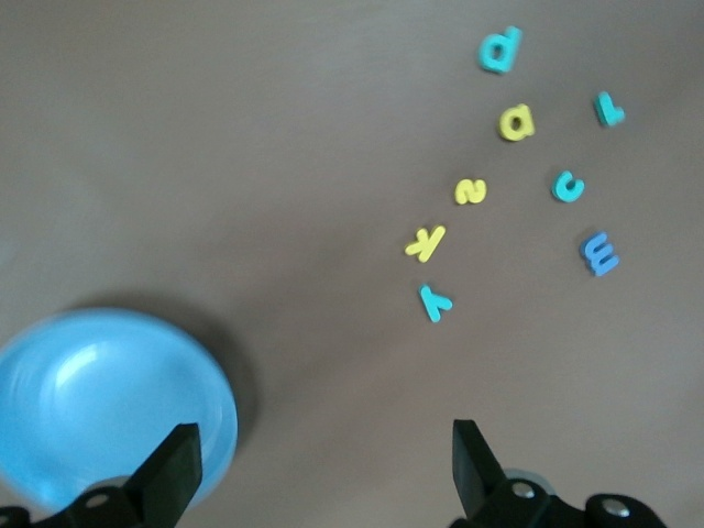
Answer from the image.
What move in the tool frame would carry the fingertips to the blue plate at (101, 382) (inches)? Left: 8.1 in, down: 2.0 in, forward: 7.5 in
